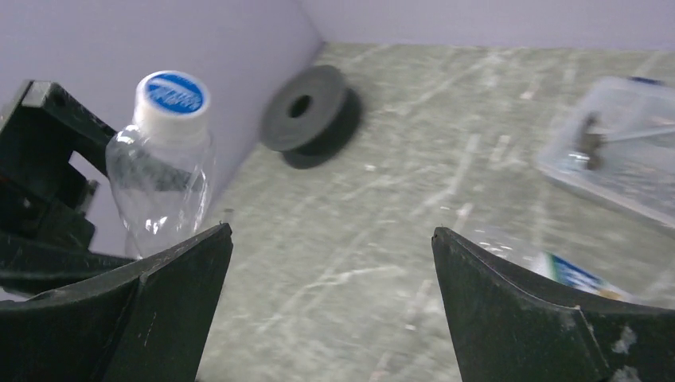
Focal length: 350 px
Query: Panning which way, right or left, would be a mistake if you want the bottle seen at (160, 153) centred in the shot?
Result: right
Query: Which way should a virtual pan shift the view, left or right, so that the bottle seen at (160, 153) drifts toward the centre?
Result: left
